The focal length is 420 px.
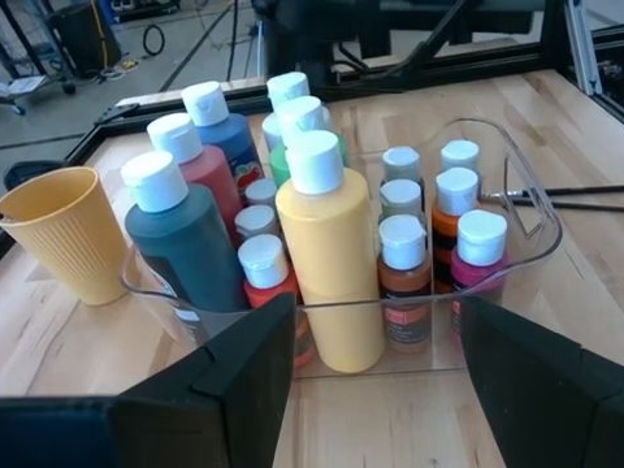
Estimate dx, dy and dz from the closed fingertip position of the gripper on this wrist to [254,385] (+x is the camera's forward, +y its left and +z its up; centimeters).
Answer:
(-3.5, 2.8, -0.6)

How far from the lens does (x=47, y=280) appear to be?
442 mm

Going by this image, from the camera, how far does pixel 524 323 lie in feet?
0.275

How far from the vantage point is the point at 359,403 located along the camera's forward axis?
10.75 inches

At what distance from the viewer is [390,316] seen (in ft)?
0.796

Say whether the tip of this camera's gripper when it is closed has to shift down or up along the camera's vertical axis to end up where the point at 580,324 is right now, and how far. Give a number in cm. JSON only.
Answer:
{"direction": "down", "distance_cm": 4.4}

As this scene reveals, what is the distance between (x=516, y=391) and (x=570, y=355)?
0.042ft

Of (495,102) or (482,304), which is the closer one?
(482,304)

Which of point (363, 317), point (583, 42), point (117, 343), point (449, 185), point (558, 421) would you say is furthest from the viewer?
point (583, 42)

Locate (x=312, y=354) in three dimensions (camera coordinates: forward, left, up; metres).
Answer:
(0.289, -0.001, -0.083)

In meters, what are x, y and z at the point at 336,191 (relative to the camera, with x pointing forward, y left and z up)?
(0.211, -0.012, 0.021)

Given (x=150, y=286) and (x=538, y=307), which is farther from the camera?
(x=538, y=307)

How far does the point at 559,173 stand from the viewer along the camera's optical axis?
0.419 metres

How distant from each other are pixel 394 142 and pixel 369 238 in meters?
0.337

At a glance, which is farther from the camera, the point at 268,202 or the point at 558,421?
the point at 268,202

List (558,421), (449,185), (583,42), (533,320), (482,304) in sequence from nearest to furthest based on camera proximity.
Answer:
(558,421) < (482,304) < (449,185) < (533,320) < (583,42)

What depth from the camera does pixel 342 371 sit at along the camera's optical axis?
0.945 feet

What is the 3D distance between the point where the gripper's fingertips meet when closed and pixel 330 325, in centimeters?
14.8

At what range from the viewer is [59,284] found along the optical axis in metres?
0.435

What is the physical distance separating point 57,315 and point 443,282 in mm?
346

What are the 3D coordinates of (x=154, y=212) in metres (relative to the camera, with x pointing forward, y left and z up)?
(0.225, 0.082, 0.011)

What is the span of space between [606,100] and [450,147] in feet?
1.255

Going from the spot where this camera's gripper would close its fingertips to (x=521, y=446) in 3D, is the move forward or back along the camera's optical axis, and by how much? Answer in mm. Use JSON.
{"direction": "back", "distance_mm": 34}

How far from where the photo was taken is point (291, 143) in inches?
8.22

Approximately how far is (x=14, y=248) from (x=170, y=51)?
429.1cm

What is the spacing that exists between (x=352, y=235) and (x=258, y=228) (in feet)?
0.256

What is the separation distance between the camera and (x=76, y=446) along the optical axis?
0.038 metres
